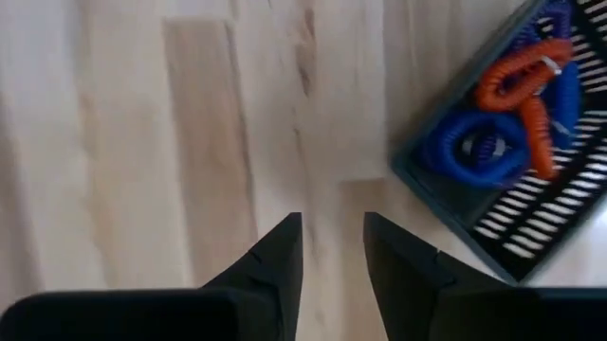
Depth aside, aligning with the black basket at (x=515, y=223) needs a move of 121mm right and 45mm down.
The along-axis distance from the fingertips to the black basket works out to 76mm.
